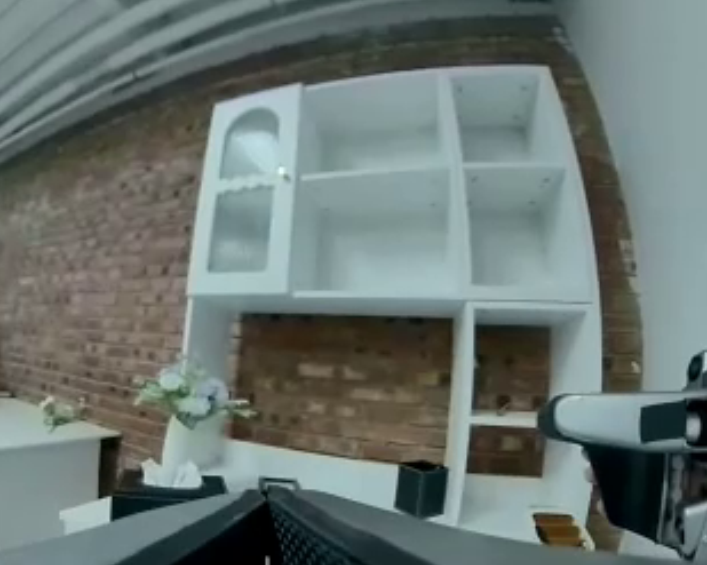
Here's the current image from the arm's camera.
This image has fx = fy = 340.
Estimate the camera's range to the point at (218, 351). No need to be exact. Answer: 39 in
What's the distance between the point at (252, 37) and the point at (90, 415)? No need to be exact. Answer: 75 in
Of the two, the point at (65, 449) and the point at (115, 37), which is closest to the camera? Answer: the point at (65, 449)
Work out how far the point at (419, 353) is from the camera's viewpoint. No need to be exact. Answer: 41 in
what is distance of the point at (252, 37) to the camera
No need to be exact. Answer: 56 in
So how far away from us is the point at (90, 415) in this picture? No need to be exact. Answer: 44 in
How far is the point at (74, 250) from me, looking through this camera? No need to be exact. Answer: 54 in
